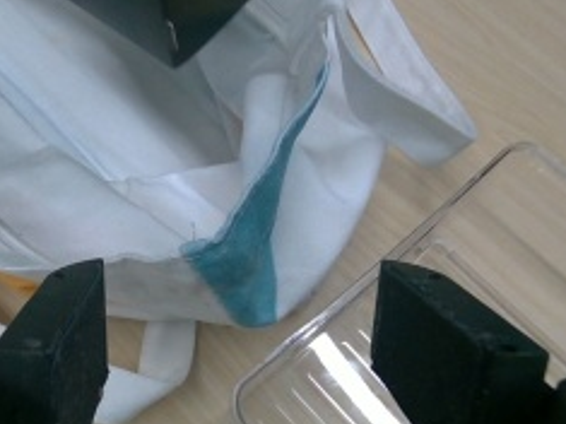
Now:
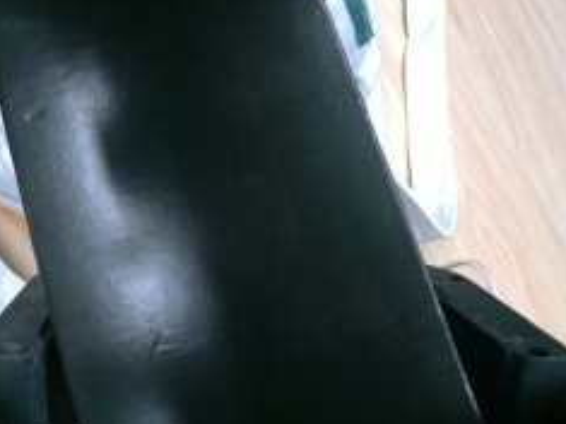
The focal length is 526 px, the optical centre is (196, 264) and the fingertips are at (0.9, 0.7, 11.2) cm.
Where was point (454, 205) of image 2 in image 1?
[463, 114]
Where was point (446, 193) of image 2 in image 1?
[451, 106]
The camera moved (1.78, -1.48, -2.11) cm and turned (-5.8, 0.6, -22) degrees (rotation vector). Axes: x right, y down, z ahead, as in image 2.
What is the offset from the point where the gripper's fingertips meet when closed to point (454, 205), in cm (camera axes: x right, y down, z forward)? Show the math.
In image 1: (463, 114)
Lens distortion: small
With the camera's turn undone = (463, 114) rotated by (5.8, -0.6, 22) degrees = (510, 171)
Shift in x = 510 - 454 = 56 px
Pixels from centre = 510 - 196 = 314 px
Depth = (focal length * move right - pixels from centre * move ahead) / shift = (526 * 1.78 - 314 * (-2.11)) / 56 = (936.28 - (-662.54)) / 56 = 1598.82 / 56 = 28.6 cm
Right of the camera = (x - centre x) * depth / focal length = (454 - 196) * 28.6 / 526 = 14.0 cm
Down from the camera = (y - centre y) * depth / focal length = (205 - 264) * 28.6 / 526 = -3.2 cm
From the fingertips = (right, down, depth) - fingertips = (14.0, -3.2, 28.6) - (0.9, 0.7, 11.2) = (13.1, -3.9, 17.4) cm
If I closed now, would that point be between the fingertips? no
